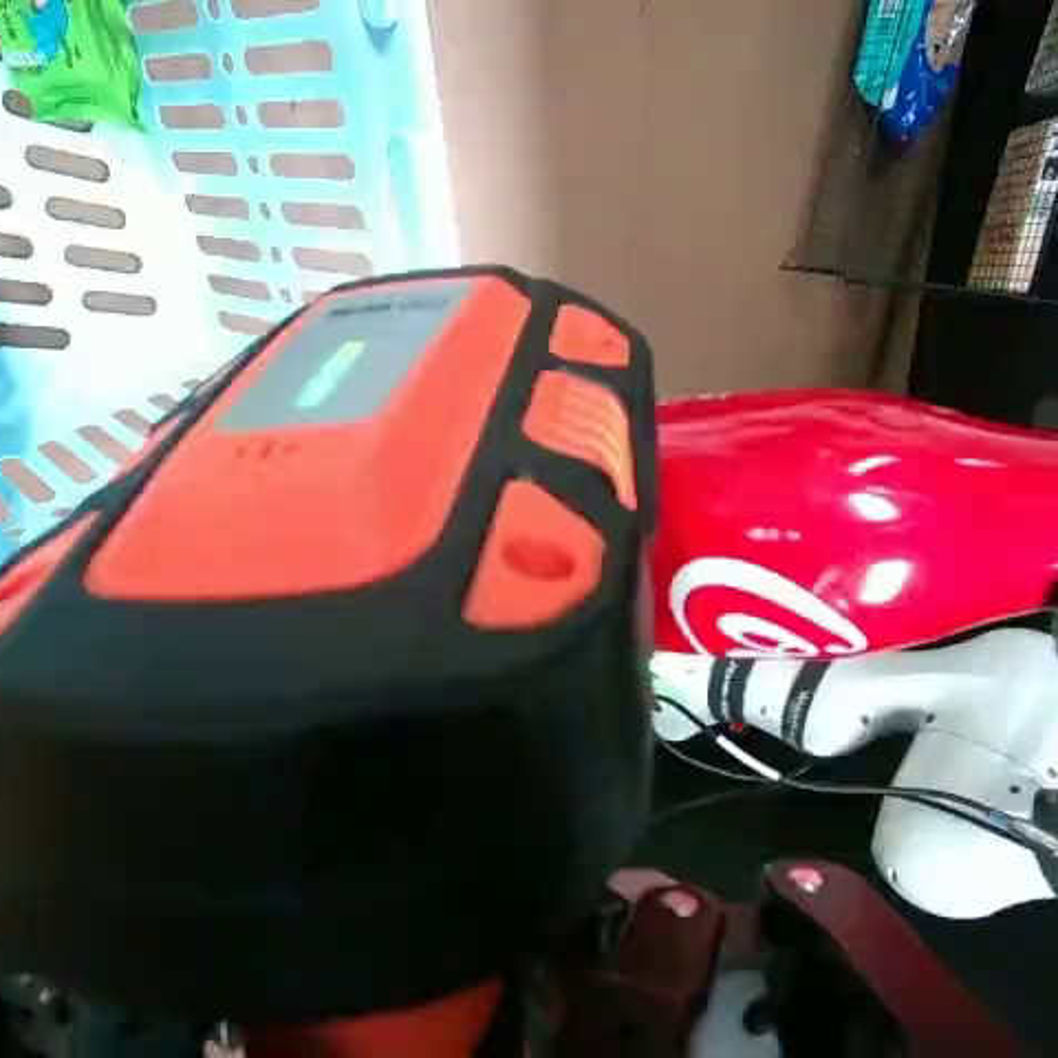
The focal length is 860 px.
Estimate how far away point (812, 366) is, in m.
1.023
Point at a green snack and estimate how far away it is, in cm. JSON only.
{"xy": [69, 49], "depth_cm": 34.3}
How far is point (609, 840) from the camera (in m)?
0.070
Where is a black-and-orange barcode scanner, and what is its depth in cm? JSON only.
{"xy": [289, 728], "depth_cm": 5.5}
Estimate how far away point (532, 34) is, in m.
0.553
